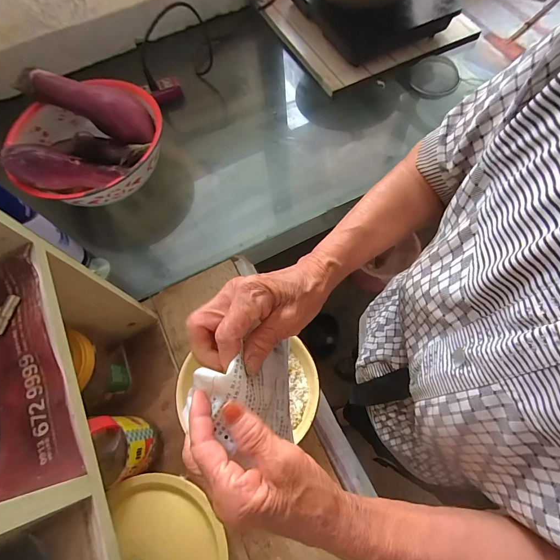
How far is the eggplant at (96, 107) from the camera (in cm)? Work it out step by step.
Endpoints: (26, 71), (154, 137)
Real size ≈ 27.6 cm
Size in pixels = √((154 − 26)² + (137 − 71)²) = 144 px
Focal length ≈ 310 px
Depth = focal length × real size ÷ size in pixels = 310 × 27.6 ÷ 144 = 59.4 cm
